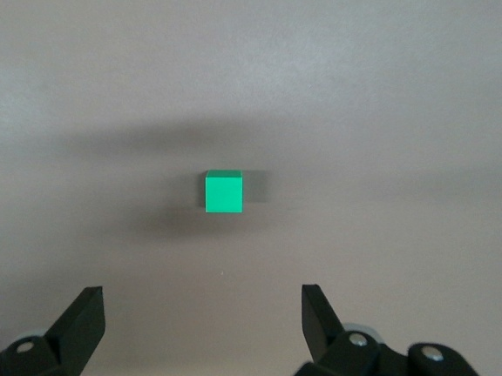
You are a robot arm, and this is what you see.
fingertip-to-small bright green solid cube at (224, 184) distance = 168 mm
